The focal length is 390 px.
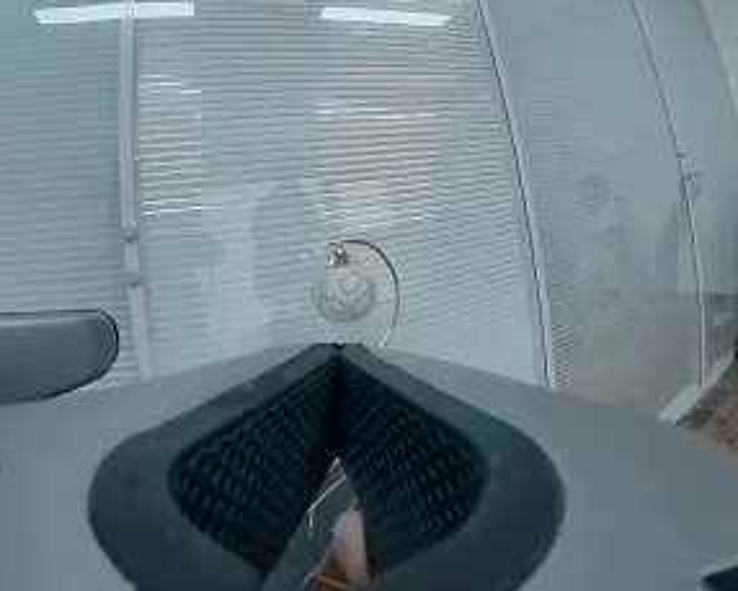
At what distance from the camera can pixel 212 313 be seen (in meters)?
0.868

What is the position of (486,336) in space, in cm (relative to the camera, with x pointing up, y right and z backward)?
(-12.7, 33.5, -115.1)

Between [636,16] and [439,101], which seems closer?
[439,101]

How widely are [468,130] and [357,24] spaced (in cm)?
45.6

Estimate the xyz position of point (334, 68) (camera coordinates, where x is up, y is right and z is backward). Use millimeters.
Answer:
(584, -89, -887)

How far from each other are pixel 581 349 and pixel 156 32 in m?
1.602

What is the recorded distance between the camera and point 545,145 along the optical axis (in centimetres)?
116.6

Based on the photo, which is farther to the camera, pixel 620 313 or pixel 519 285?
pixel 620 313

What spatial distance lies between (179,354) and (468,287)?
0.759 meters

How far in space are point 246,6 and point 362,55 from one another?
34.9 cm

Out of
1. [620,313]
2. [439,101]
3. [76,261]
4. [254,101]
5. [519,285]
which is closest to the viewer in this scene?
[76,261]

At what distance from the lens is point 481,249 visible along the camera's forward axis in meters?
1.113

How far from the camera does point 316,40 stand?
0.859 meters

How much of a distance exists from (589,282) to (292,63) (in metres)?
1.195

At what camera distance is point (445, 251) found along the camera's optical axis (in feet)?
3.506

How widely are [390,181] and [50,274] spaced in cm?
84.8

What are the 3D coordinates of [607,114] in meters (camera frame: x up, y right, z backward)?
(0.639, 0.963, -1.288)

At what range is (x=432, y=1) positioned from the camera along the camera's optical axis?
0.966 m

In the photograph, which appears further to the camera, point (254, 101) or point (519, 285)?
point (519, 285)

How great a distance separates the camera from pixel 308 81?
0.868 metres

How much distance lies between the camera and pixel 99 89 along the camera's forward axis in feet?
2.241

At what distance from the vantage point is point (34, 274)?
705mm

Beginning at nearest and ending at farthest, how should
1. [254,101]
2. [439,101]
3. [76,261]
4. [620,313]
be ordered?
[76,261] → [254,101] → [439,101] → [620,313]
